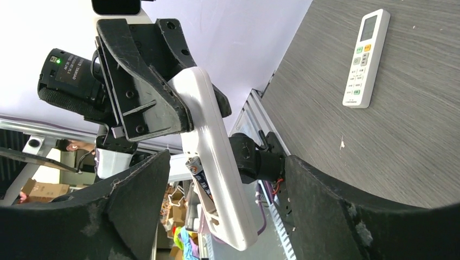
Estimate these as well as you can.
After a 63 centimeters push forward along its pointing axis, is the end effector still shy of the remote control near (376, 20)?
no

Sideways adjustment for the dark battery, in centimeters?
Just about 2 centimeters to the left.

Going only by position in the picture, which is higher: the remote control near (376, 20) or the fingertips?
In the picture, the remote control near (376, 20) appears higher than the fingertips.

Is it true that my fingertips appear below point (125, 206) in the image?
No.

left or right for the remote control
Should be right.

